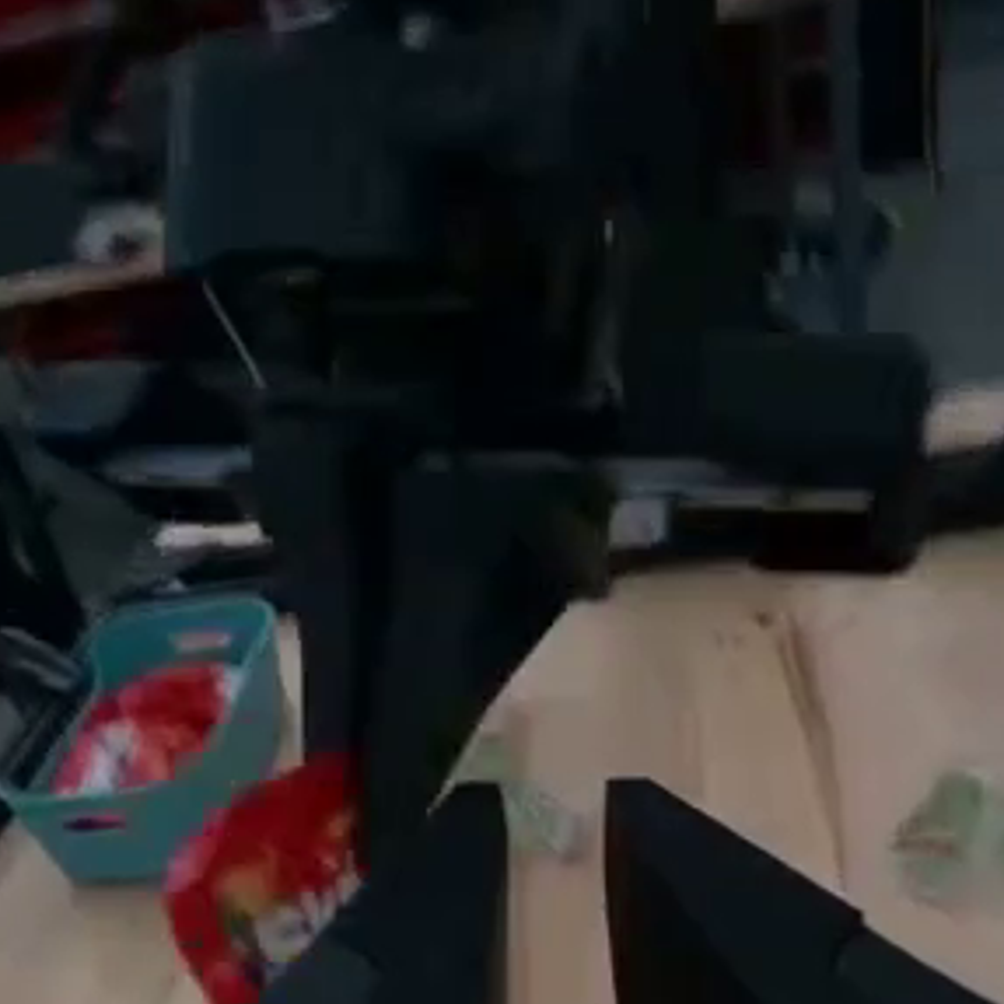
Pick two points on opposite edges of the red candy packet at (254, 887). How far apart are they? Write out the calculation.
Actual size ≈ 4.1 cm
Edge pixels: (185, 956), (351, 791)
Apparent size = sqrt((351 - 185)^2 + (956 - 791)^2) = 234 px
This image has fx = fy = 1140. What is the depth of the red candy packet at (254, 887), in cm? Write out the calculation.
Distance from the camera = focal length * actual size / apparent size = 1140 * 4.1 / 234 = 20.0 cm
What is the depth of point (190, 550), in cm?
74.1
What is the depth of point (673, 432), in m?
0.20
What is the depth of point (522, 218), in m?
0.19
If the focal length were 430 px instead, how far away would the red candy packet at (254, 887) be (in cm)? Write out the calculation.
Distance from the camera = focal length * actual size / apparent size = 430 * 4.1 / 234 = 7.5 cm
